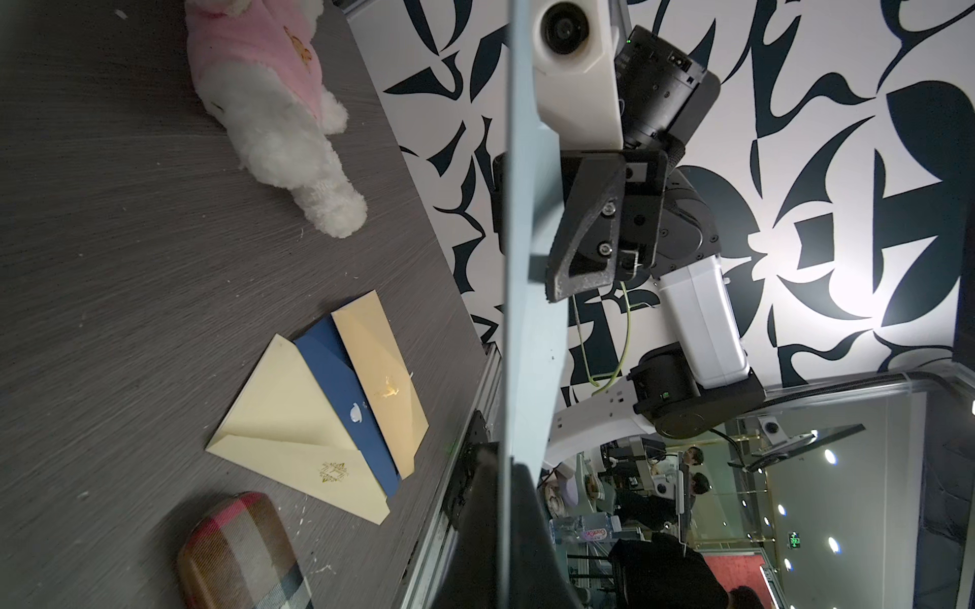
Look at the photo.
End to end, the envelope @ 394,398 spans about 20.9 cm.
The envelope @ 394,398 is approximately 5.7 cm in width.
